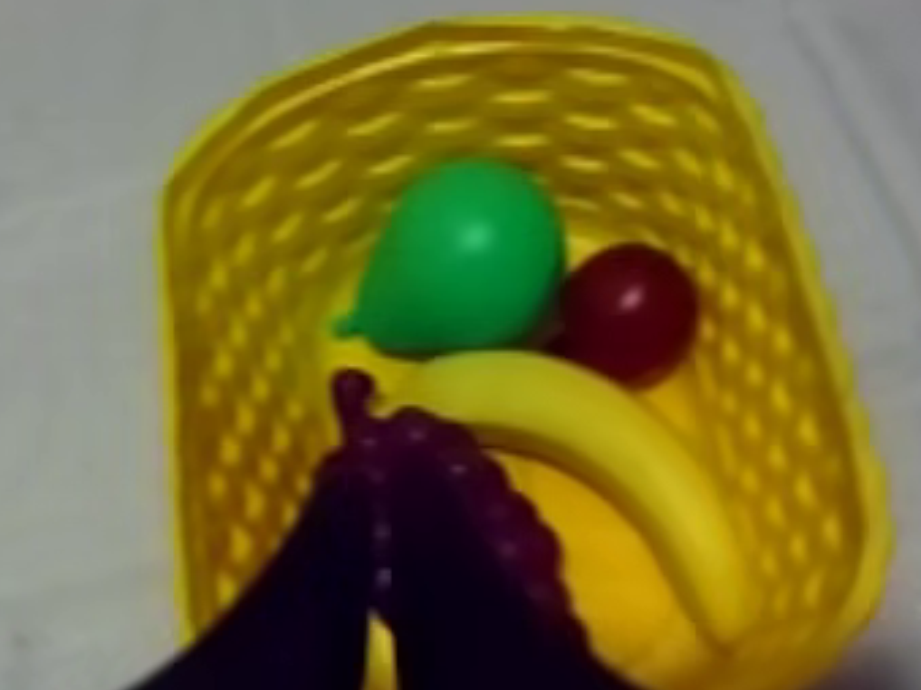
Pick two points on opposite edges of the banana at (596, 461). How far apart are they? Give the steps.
Actual size ≈ 12.4 cm
Edge pixels: (453, 354), (754, 579)
Apparent size = sqrt((754 - 453)^2 + (579 - 354)^2) = 376 px
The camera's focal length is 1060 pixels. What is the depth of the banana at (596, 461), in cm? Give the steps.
Depth = focal length * actual size / apparent size = 1060 * 12.4 / 376 = 35.0 cm
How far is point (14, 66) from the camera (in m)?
0.51
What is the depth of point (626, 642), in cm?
32.7
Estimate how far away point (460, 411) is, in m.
0.35
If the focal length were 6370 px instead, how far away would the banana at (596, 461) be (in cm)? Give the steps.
Depth = focal length * actual size / apparent size = 6370 * 12.4 / 376 = 210.1 cm
